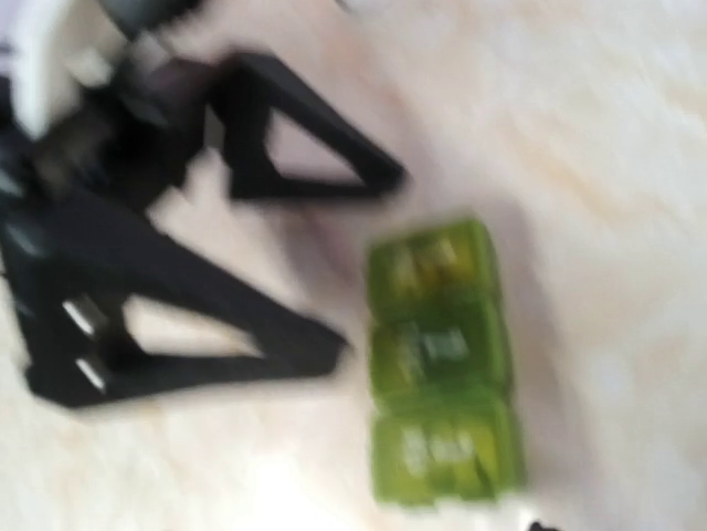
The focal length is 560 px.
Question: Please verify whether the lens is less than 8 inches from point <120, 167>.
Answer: Yep.

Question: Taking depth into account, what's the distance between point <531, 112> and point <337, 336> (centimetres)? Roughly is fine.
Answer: About 13 centimetres.

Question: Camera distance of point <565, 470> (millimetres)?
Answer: About 149 millimetres.

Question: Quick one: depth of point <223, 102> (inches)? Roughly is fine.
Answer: About 8 inches.

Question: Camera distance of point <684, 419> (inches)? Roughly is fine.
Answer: About 5 inches.

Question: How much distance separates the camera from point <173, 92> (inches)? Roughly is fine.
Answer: About 7 inches.

